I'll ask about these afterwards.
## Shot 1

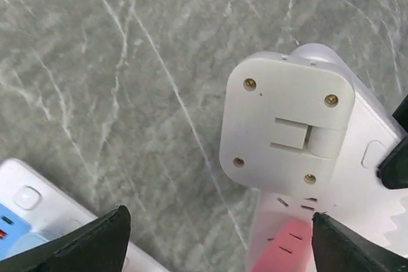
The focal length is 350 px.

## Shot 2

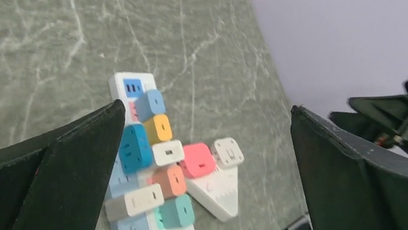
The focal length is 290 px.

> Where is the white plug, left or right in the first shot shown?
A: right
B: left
A
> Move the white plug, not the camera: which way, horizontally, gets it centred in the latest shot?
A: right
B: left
A
